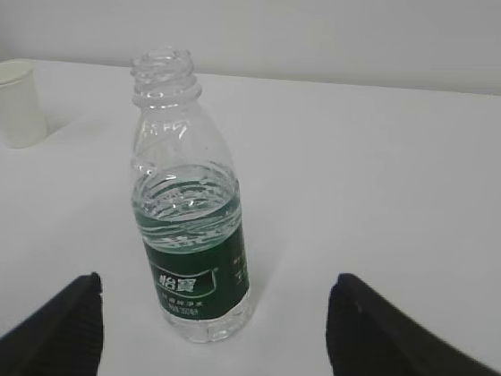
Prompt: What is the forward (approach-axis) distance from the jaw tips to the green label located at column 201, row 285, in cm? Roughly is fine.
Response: The green label located at column 201, row 285: 10 cm.

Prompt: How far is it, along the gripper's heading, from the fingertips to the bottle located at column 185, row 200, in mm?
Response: 98 mm.

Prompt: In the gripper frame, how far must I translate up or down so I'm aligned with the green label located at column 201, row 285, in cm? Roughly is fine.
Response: The gripper should go 7 cm down.

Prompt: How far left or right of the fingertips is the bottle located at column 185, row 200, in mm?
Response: I'd say 12 mm left.

